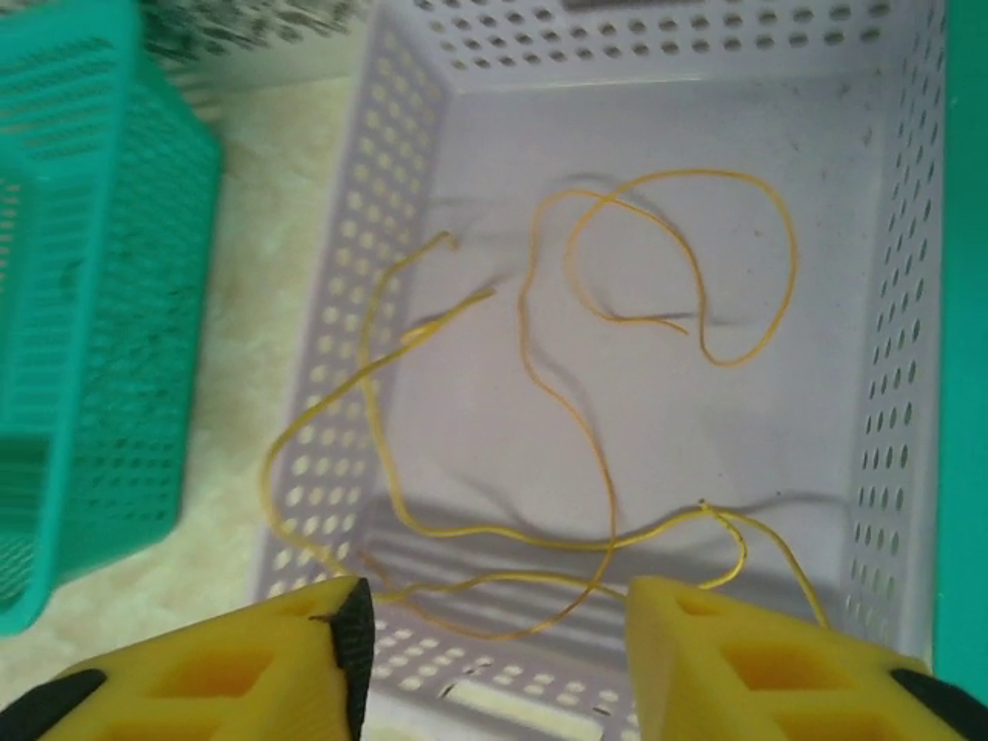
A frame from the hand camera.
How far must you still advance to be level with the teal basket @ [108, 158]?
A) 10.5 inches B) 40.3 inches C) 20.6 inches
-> A
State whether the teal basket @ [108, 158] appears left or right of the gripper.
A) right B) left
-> B
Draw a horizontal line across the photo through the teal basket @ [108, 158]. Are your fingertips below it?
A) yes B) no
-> A
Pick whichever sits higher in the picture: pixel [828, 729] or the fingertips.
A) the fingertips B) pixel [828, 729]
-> A
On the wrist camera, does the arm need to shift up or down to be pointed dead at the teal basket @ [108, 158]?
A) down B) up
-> B
